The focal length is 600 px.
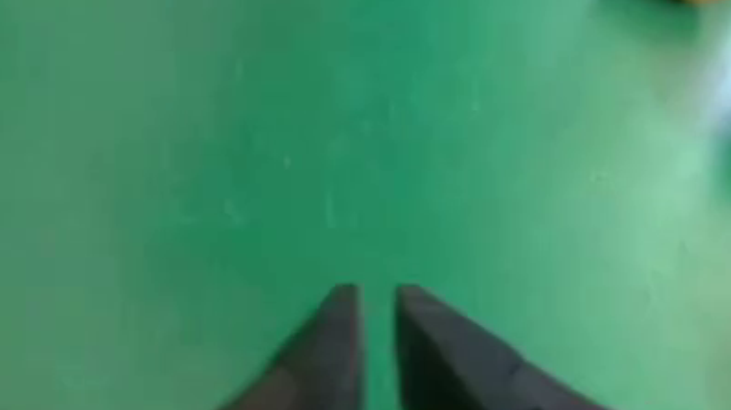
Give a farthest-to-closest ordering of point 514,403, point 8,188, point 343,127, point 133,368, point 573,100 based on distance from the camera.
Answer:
point 573,100, point 343,127, point 8,188, point 133,368, point 514,403

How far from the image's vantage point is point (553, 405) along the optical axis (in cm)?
6.4

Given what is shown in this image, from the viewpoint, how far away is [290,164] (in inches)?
9.49

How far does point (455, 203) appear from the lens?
25.2 centimetres

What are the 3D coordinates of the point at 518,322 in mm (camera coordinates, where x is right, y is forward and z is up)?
(57, 228, -44)

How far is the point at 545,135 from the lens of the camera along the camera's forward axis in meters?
0.288

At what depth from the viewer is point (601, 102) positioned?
31.2 centimetres

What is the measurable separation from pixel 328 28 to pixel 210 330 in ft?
0.537

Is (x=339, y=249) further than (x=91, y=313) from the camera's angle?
Yes

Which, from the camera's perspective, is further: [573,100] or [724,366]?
[573,100]

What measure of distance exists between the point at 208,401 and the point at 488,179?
0.490 ft

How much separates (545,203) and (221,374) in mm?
156

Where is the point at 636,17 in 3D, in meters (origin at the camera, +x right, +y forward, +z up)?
(0.162, 0.364, 0.113)

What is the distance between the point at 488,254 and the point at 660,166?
0.376 feet

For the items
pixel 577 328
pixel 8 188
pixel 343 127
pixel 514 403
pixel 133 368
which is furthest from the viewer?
pixel 343 127

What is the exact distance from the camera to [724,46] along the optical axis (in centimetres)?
37.0

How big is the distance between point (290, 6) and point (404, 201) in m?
0.122

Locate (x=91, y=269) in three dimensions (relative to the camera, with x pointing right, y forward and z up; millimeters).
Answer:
(-93, 197, -22)

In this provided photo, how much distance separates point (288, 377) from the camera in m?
0.068

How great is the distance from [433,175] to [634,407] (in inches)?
4.58

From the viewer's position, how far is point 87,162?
21.8cm

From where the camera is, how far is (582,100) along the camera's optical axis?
1.013 feet

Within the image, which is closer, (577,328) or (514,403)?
(514,403)
